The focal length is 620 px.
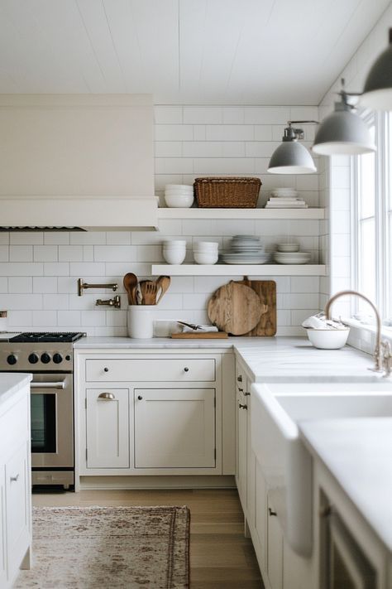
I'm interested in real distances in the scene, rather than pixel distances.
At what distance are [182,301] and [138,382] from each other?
0.80 meters

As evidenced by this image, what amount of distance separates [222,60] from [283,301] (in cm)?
180

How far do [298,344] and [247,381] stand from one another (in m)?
0.95

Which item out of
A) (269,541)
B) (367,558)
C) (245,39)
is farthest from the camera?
(245,39)

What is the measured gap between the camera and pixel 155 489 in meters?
4.11

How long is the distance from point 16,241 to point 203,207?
140 cm

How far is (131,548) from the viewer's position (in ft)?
10.5

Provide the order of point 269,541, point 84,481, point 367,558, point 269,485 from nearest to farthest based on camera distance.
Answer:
point 367,558, point 269,485, point 269,541, point 84,481

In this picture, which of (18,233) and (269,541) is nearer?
(269,541)

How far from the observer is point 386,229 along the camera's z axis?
3.29m

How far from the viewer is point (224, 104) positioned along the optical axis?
4500 mm

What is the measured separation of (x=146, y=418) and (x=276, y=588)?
1.87 m

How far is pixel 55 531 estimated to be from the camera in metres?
3.40

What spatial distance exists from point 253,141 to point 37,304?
1984mm

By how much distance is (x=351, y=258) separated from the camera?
412 cm

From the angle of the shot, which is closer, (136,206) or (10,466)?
(10,466)

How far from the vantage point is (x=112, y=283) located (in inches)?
179

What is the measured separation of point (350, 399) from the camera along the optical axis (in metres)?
2.28

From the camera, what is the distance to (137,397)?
4.04 m

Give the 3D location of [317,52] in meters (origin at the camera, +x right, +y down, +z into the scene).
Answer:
(0.68, -1.36, 3.50)

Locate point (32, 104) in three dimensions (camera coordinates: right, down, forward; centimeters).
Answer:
(-110, -127, 417)

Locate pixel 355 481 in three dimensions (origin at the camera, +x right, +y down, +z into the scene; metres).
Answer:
(0.34, 0.40, 1.32)
